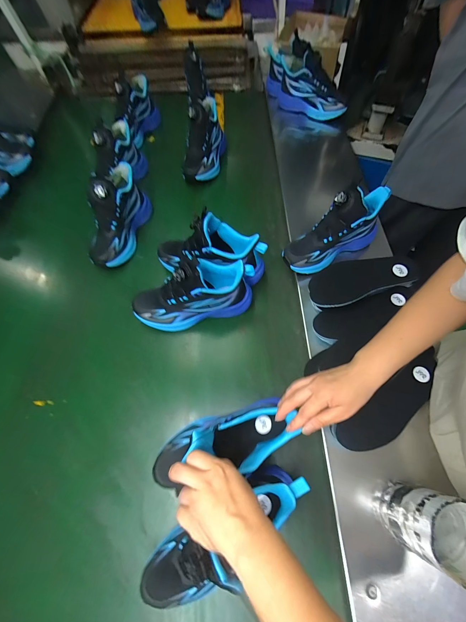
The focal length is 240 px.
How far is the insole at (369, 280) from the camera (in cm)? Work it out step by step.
Edges: (309, 296), (414, 264)
Real span ≈ 20.6 cm
Span in the image = √((414 - 309)² + (296 - 264)²) = 110 px
Distance = focal length · real span / span in the image = 240 · 20.6 / 110 = 44.9 cm
